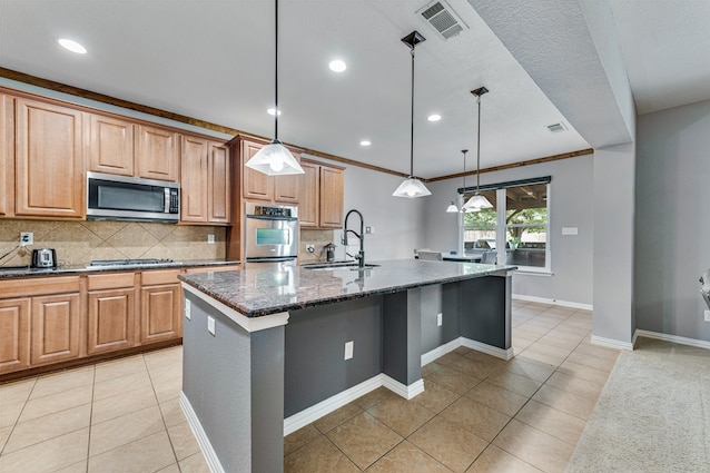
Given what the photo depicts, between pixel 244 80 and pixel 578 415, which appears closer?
pixel 578 415

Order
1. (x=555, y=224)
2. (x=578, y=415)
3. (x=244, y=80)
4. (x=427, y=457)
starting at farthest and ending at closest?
(x=555, y=224) → (x=244, y=80) → (x=578, y=415) → (x=427, y=457)

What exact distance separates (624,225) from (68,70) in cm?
566

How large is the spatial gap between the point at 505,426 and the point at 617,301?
2425 mm

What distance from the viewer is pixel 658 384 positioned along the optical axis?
244 centimetres

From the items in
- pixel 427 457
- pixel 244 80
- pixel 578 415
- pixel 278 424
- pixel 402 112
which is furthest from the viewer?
pixel 402 112

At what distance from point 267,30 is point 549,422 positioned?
10.8ft

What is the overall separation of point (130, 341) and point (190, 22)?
9.37 feet

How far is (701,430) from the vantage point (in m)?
1.85

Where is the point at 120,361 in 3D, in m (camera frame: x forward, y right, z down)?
(2.87, -2.26, 1.20)

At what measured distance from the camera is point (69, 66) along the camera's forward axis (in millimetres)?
2578

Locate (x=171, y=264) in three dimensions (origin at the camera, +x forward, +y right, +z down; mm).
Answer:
(3137, -1931, 293)

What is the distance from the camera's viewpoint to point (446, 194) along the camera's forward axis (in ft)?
22.6

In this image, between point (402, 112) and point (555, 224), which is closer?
point (402, 112)

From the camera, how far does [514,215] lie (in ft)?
19.4

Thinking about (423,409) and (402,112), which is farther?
(402,112)

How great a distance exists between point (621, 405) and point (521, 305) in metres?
3.23

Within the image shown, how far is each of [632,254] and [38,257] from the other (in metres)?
6.04

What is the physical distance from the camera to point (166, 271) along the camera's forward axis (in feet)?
10.2

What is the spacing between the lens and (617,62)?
229 cm

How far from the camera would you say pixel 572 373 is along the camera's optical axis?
104 inches

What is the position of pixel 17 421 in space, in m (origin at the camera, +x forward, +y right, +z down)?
(1.92, -2.19, 1.20)

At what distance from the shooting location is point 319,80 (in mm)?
2793
